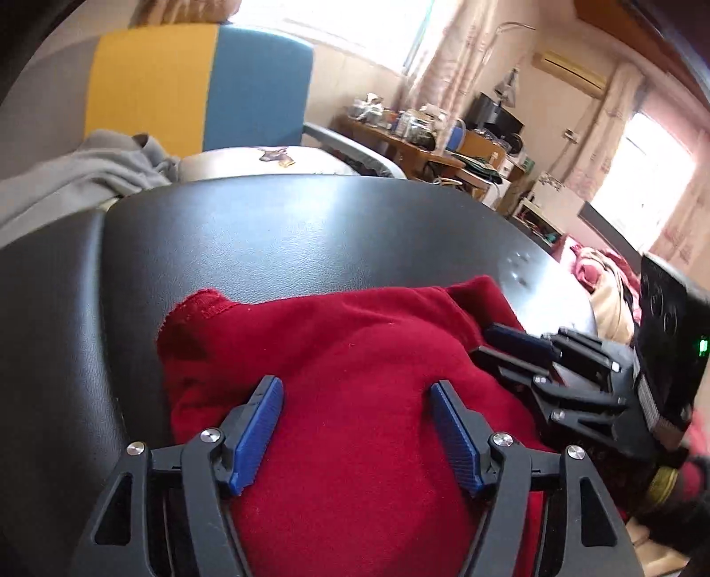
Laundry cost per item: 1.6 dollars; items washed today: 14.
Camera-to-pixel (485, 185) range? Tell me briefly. Estimated at 1486 millimetres.
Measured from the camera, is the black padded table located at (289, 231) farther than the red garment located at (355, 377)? Yep.
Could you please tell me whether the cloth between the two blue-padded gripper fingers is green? No, that cloth is not green.
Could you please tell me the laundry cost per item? 1.6 dollars per item
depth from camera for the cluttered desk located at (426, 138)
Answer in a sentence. The cluttered desk located at (426, 138) sits about 965 millimetres away.
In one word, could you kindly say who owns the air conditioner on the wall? Unknown
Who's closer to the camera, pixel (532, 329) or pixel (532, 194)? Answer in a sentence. Pixel (532, 329) is nearer the lens.
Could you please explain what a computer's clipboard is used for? A clipboard temporarily holds copied or cut data so that it can be pasted elsewhere.
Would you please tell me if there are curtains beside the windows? Yes, there are curtains beside the windows.
